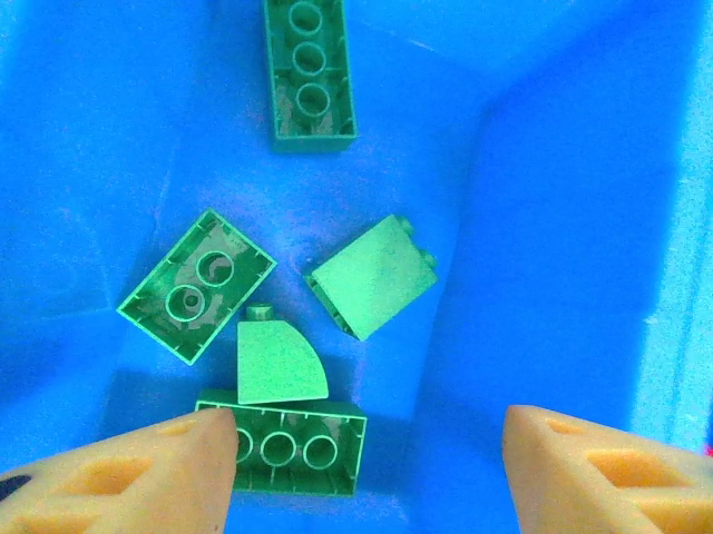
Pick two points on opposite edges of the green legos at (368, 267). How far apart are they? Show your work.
Physical size ≈ 3.1 cm
Endpoints: (351, 242), (399, 311)
Apparent size = √((399 - 351)² + (311 - 242)²) = 84 px
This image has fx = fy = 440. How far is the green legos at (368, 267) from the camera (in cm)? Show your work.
Distance = focal length · physical size / apparent size = 440 · 3.1 / 84 = 16.2 cm
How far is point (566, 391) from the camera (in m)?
0.12
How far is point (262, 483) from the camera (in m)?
0.16
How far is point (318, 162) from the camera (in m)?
0.19
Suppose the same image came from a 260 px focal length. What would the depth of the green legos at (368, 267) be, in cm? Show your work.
Distance = focal length · physical size / apparent size = 260 · 3.1 / 84 = 9.6 cm
